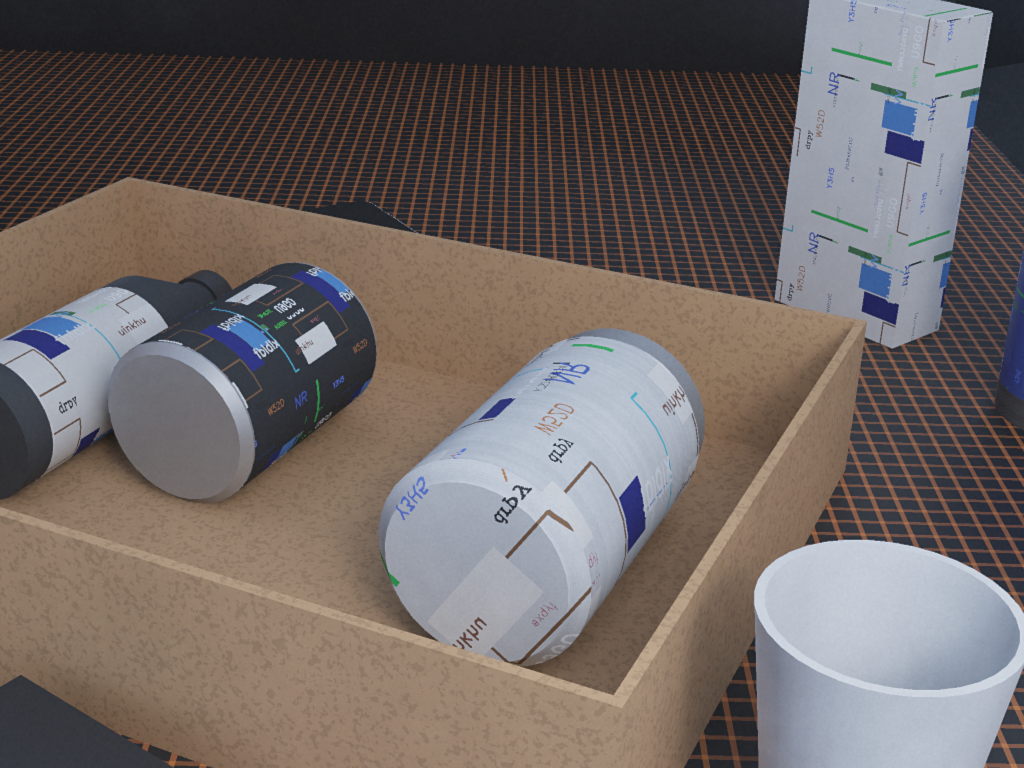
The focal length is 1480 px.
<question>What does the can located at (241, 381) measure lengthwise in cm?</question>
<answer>12.6</answer>
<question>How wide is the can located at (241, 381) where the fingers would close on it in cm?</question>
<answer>7.1</answer>
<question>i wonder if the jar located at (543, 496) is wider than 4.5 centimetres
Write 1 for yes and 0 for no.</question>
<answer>1</answer>
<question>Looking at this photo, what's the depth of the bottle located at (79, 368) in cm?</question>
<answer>63.8</answer>
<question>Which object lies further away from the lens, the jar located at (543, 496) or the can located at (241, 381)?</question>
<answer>can</answer>
